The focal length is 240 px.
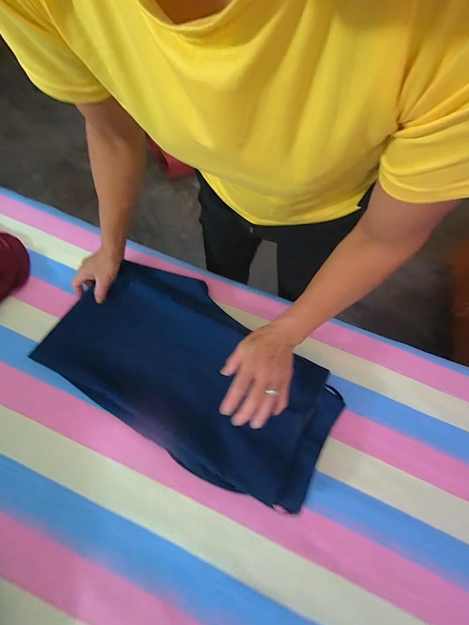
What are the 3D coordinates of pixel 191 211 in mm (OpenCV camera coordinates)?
(-240, -562, 1345)

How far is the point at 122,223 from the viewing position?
43.5 centimetres

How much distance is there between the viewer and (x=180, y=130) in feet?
0.680

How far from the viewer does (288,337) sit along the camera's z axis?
0.350 meters

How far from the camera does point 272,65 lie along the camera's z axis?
13.6 centimetres

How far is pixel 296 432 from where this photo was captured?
37.8 centimetres

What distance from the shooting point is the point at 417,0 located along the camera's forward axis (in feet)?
0.332

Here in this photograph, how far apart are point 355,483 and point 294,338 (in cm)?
27.1

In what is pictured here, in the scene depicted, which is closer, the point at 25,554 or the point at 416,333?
the point at 25,554

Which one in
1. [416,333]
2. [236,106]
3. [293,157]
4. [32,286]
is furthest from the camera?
[416,333]

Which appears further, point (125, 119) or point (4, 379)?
point (4, 379)

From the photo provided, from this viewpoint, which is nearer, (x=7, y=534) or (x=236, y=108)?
(x=236, y=108)

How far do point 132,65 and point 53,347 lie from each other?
439 mm

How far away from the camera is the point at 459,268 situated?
39.07 inches

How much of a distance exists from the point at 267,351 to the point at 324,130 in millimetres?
255

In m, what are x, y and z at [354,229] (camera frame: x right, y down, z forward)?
(0.154, -0.106, 0.312)

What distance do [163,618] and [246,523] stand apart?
0.141 meters

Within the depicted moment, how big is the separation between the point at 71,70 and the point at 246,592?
0.633m

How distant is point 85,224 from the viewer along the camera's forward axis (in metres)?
0.679

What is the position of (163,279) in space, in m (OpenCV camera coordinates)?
(-0.145, -0.068, 0.495)

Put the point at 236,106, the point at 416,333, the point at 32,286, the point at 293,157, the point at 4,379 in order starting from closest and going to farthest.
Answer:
1. the point at 236,106
2. the point at 293,157
3. the point at 4,379
4. the point at 32,286
5. the point at 416,333

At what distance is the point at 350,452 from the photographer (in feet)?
1.408

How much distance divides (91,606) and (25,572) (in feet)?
0.308
